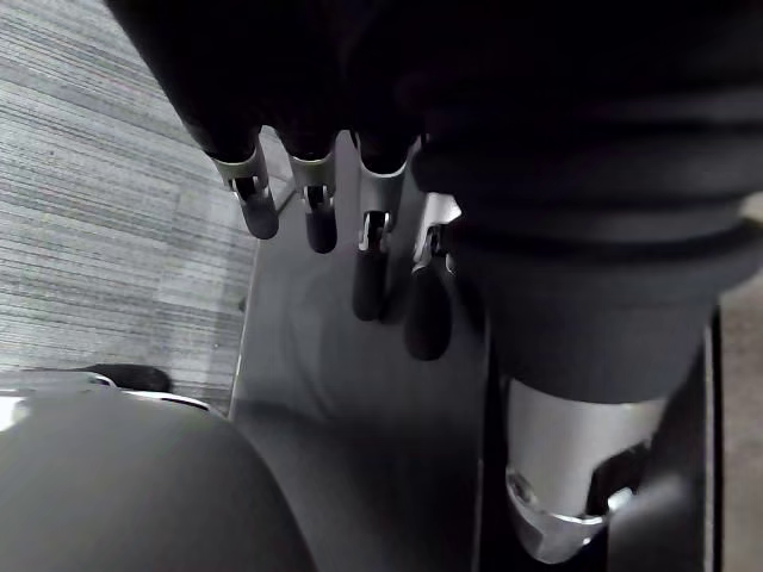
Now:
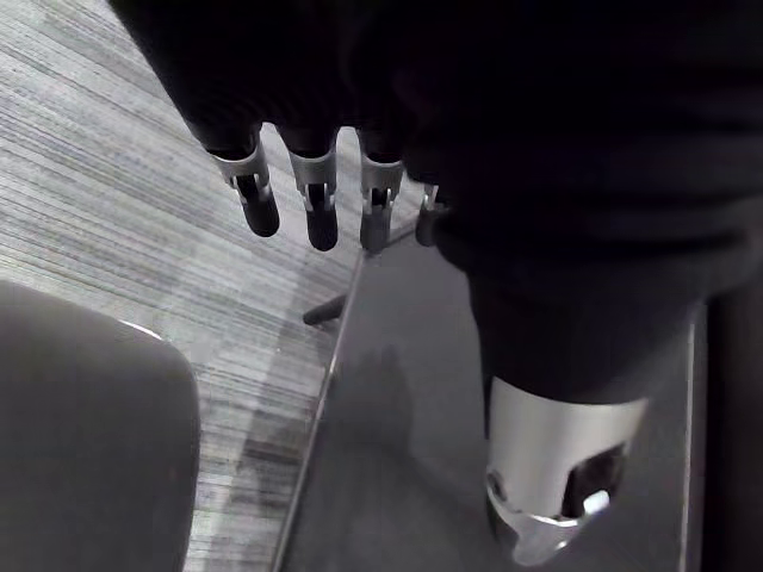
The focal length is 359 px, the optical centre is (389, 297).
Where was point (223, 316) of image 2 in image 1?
[140, 320]
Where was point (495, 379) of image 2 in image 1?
on the gripper
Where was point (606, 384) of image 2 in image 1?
on the gripper
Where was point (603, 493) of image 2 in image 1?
on the gripper
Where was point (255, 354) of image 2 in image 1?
[187, 354]
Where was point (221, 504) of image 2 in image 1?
hidden
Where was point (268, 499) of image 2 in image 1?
hidden
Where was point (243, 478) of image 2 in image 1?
hidden
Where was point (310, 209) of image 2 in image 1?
on the gripper
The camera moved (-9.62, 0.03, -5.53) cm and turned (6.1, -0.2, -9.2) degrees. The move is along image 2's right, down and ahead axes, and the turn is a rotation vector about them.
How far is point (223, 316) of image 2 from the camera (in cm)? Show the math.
Same point in image 1: (140, 320)
Lens distortion: small
Without the rotation = (140, 320) rotated by (-6.1, 0.2, 9.2) degrees = (137, 318)
Shift in x = 137 - 223 = -86 px
Pixels from centre = 137 - 389 = -252 px
Depth = (focal length * move right - pixels from centre * move ahead) / shift = (359 * (-9.62) - (-252) * (-5.53)) / (-86) = (-3453.58 - 1393.56) / (-86) = -4847.14 / (-86) = 56.4 cm
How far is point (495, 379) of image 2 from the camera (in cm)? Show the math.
Same point in image 1: it moves with the camera, so can't triangulate
Estimated depth ~ 7.7 cm
